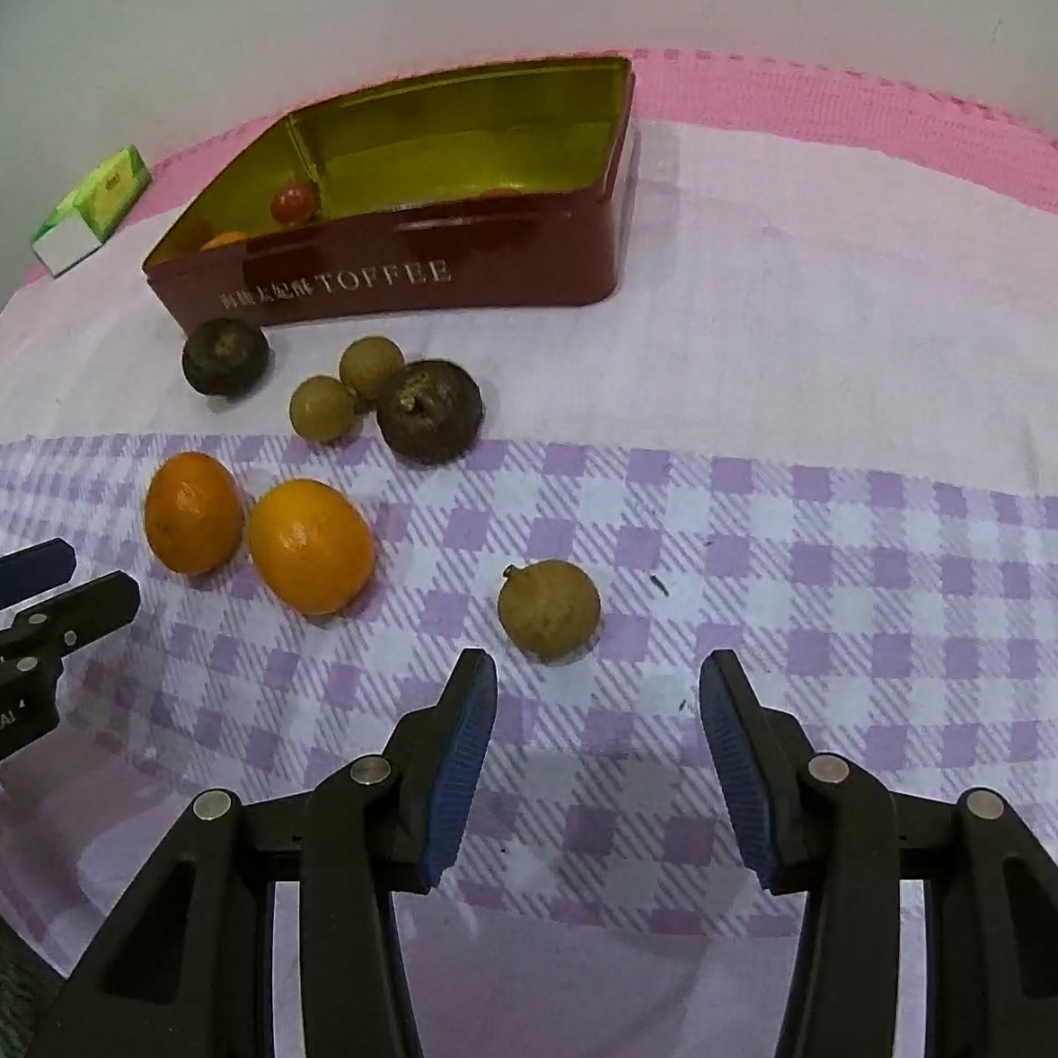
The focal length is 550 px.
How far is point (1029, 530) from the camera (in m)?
0.149
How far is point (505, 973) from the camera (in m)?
0.108
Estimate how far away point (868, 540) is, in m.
0.153
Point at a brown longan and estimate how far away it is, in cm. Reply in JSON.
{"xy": [549, 609], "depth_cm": 13.1}
